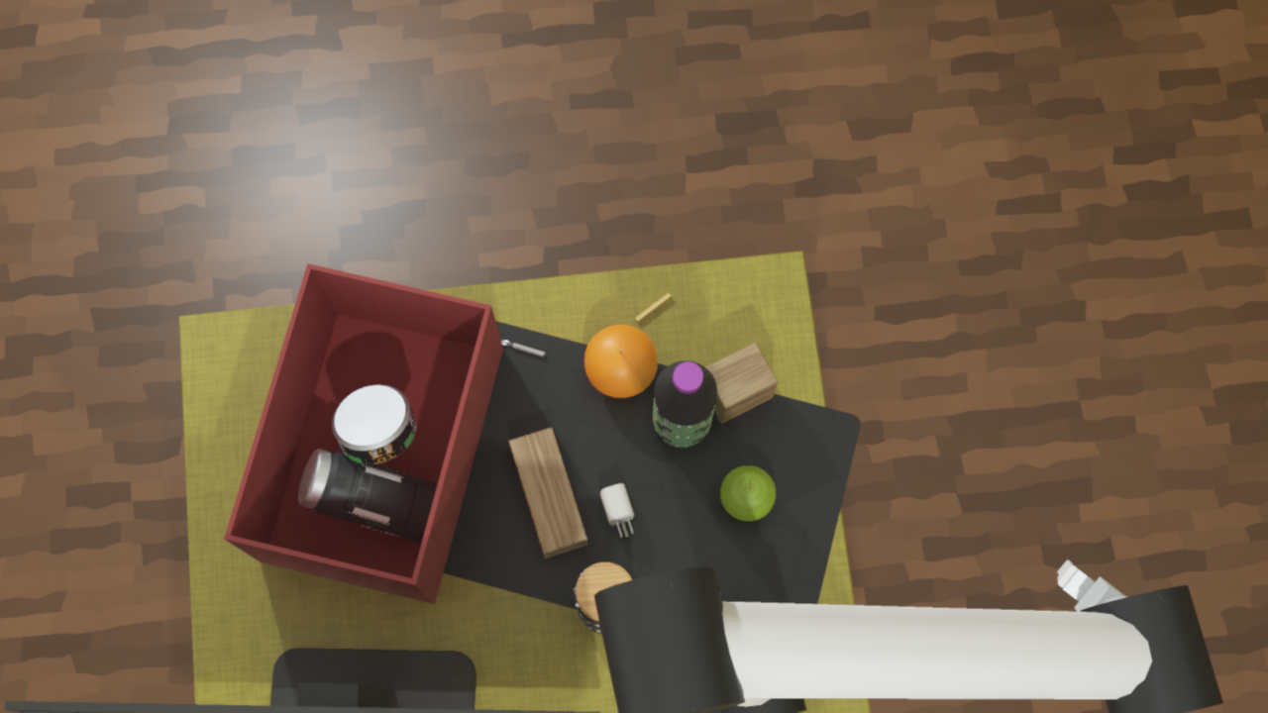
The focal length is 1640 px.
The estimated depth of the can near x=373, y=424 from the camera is 1.73 m.
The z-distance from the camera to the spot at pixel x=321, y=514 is 1.83 m.
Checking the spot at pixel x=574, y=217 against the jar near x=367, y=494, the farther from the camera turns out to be the spot at pixel x=574, y=217.
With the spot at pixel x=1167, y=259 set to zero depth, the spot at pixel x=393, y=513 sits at -0.94 m.
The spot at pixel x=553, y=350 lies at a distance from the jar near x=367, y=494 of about 0.28 m.
